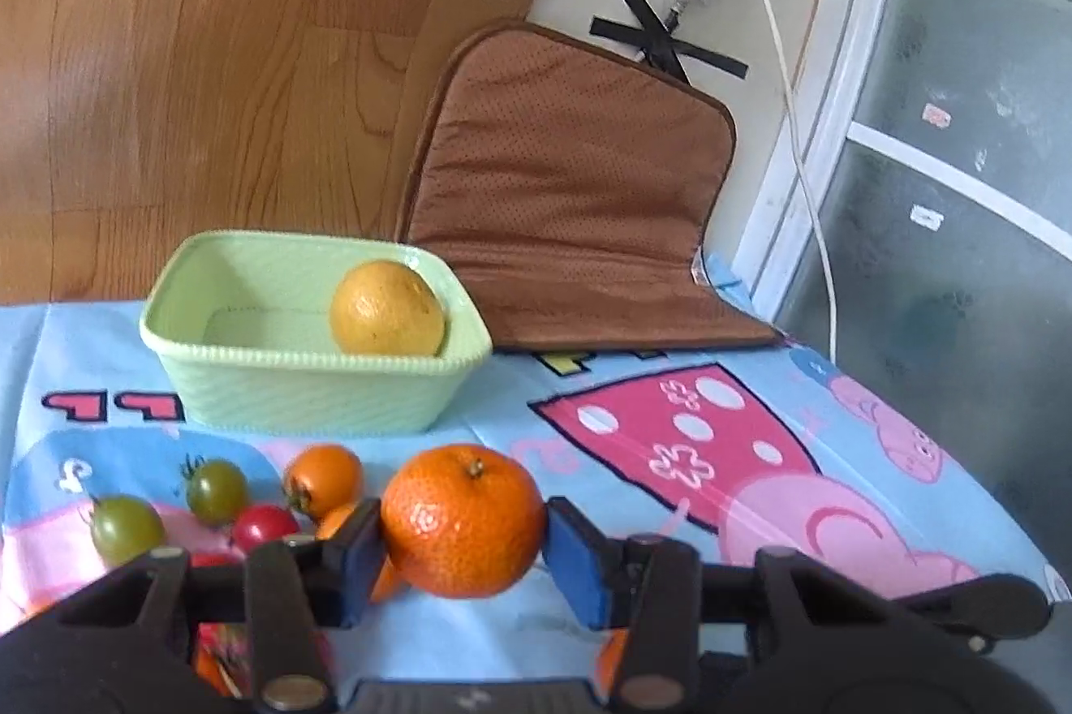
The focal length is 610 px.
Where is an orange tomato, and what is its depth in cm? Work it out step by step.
Location: (325, 478)
Edge pixels: (287, 498), (359, 460)
Span in the image = √((359 - 287)² + (498 - 460)²) = 81 px
Physical span ≈ 3.4 cm
Distance from the camera = focal length × physical span / span in the image = 610 × 3.4 / 81 = 25.6 cm
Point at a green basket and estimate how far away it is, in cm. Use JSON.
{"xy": [234, 316], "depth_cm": 37.7}
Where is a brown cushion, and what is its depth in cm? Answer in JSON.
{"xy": [568, 174], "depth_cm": 52.4}
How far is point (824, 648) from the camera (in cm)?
6.1
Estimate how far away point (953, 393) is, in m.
0.53
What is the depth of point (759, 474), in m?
0.34
